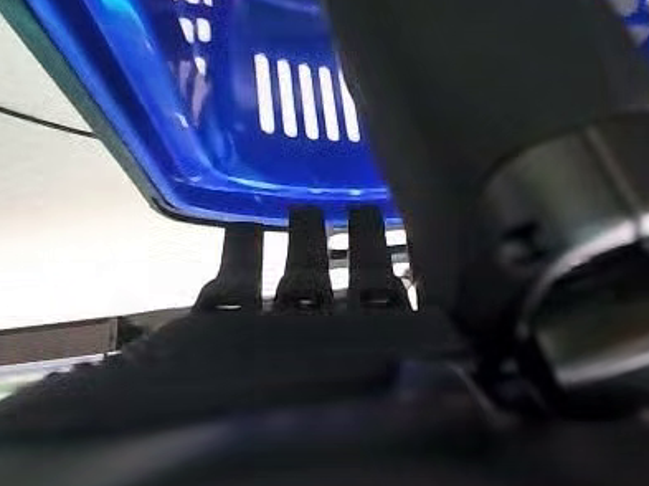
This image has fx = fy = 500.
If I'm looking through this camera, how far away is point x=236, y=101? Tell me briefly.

28.2 centimetres.

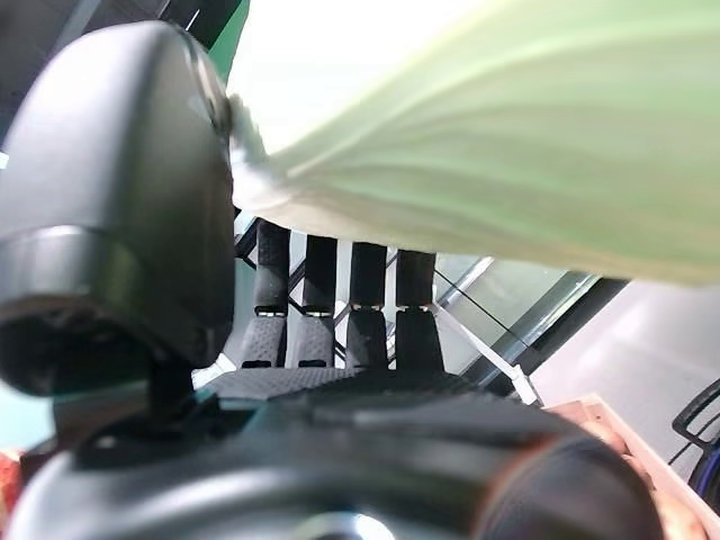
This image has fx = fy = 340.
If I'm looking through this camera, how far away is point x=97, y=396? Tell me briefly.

5.0 centimetres.

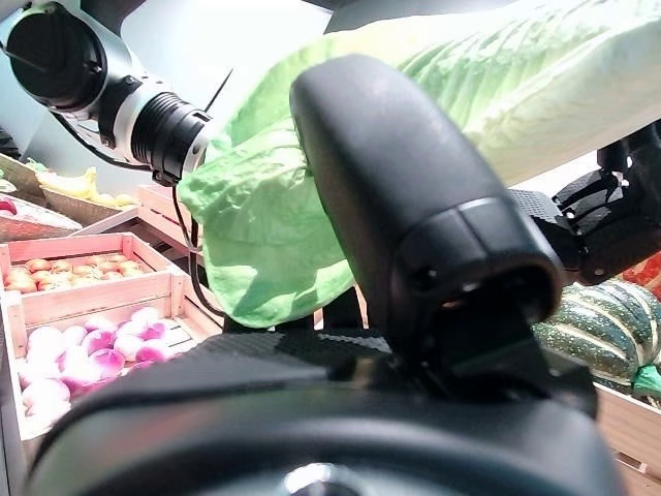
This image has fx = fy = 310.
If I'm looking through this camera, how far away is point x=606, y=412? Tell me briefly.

33.2 centimetres.

